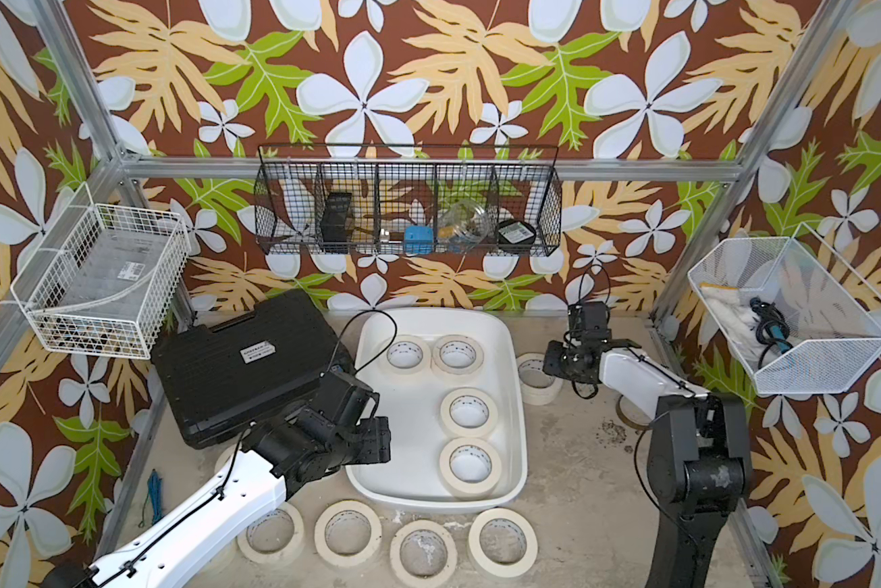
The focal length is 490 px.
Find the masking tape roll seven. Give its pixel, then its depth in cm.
(348, 533), 88.8 cm
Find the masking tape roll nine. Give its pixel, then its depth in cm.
(424, 552), 86.7 cm
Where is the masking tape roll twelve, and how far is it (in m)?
(503, 543), 0.880 m
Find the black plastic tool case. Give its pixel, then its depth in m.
(241, 368), 1.044 m
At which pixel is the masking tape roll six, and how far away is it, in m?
(455, 353), 1.154 m
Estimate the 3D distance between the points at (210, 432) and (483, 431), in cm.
53.4
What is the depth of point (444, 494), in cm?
93.1
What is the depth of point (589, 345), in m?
0.790
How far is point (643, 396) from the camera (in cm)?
66.3
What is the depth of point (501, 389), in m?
1.070
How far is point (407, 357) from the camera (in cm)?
114.0
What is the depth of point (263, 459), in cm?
52.3
